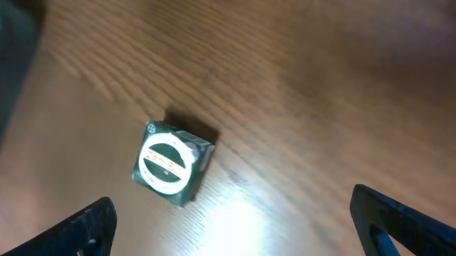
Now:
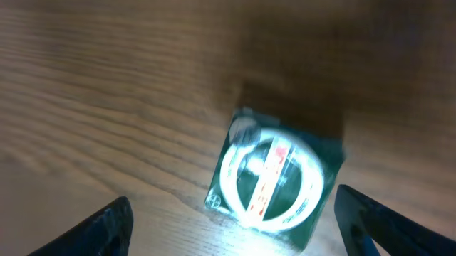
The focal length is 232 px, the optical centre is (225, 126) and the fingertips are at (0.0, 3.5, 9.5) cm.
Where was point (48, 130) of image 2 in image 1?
[125, 68]
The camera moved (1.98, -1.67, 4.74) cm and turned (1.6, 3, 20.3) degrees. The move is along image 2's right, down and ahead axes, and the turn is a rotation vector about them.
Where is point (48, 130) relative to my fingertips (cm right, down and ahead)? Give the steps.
In image 1: (125, 68)
Lens distortion: small
Corrected for the turn = (125, 68) rotated by (-1.6, -3, -20.3) degrees = (98, 114)
Disparity in x = 98 - 48 = 50 px
Pixels from centre = 98 - 225 = -127 px
Depth = (focal length * move right - pixels from centre * move ahead) / disparity = (232 * 1.98 - (-127) * 4.74) / 50 = (459.36 - (-601.98)) / 50 = 1061.34 / 50 = 21.2 cm
Right of the camera ~ -16.5 cm
Down from the camera ~ 0.3 cm
Offset = (right, down, depth) - fingertips = (-16.5, 0.3, 21.2) - (0.0, 3.5, 9.5) = (-16.5, -3.2, 11.7) cm
Would closing now pinch that exact spot? no
